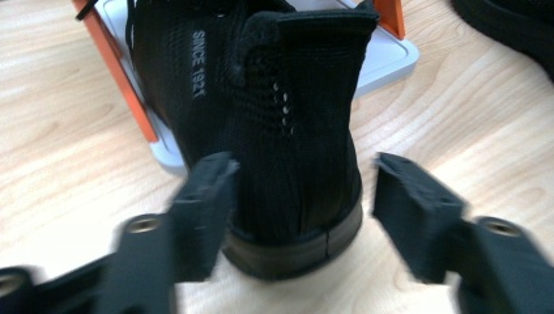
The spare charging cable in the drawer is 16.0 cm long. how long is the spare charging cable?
The spare charging cable is 16.0 cm long.
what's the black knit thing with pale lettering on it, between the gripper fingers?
A black shoe
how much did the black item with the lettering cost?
Can't tell from the photo
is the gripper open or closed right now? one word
Open
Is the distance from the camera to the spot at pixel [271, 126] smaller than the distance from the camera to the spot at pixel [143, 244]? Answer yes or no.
No
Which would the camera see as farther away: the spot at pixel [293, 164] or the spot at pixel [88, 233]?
spot at pixel [88, 233]
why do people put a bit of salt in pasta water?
It seasons the pasta as it cooks.
